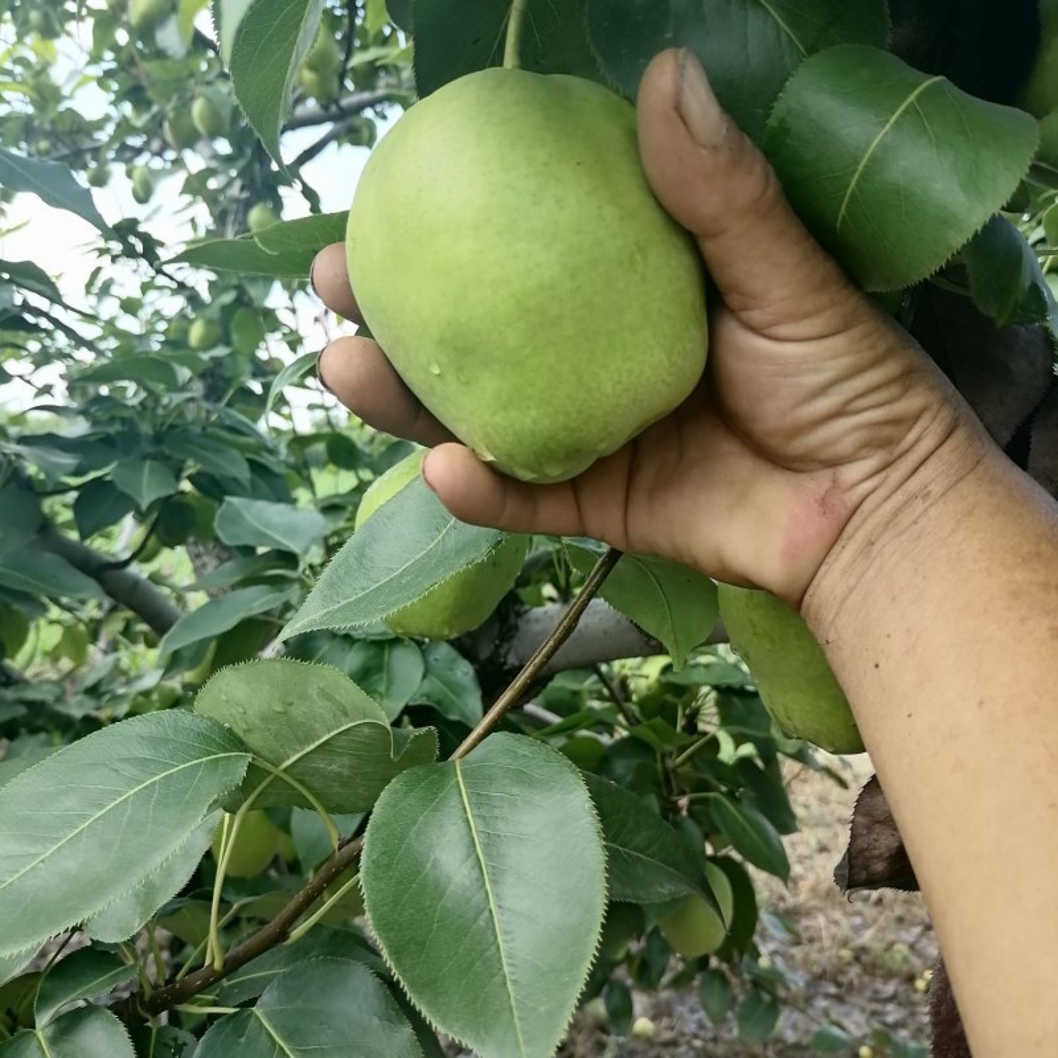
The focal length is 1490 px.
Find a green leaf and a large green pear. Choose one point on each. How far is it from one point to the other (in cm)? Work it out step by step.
Green leaf: at (892, 162), depth ≈ 32.9 cm
Large green pear: at (525, 271), depth ≈ 32.5 cm
Offset across the image ≈ 8.5 cm
Depth offset = 32.9 − 32.5 = 0.4 cm
Total distance = √(offset across the image² + depth offset²) = √(8.5² + 0.4²) = 8.5 cm
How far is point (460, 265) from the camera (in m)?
0.329
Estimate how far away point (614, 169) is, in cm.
33.5
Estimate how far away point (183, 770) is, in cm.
37.8
